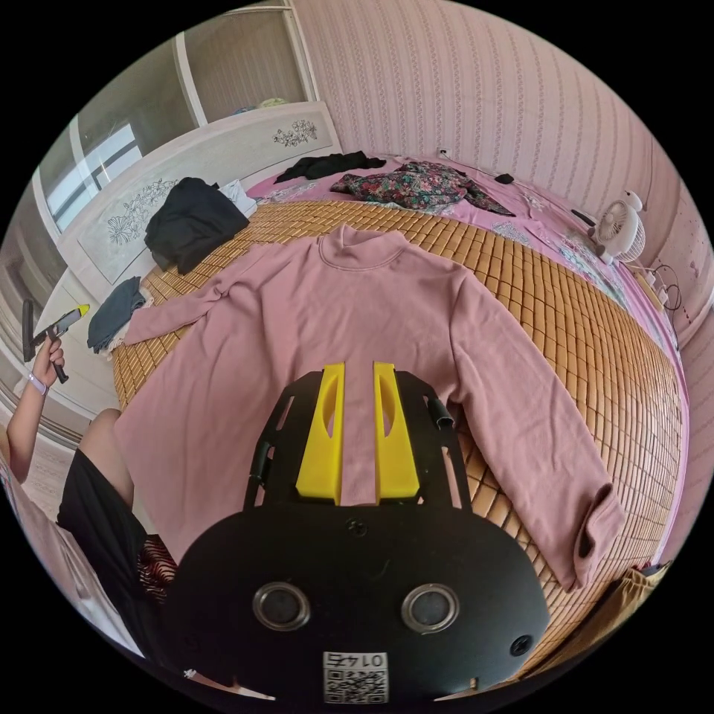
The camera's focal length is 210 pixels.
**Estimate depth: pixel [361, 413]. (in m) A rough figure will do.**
0.24 m

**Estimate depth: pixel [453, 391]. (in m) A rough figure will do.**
0.22 m

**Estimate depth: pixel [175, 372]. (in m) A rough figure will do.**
0.31 m

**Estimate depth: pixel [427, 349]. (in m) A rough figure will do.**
0.26 m

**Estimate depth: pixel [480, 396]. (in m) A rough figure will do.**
0.21 m

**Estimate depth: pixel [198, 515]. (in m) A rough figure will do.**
0.19 m

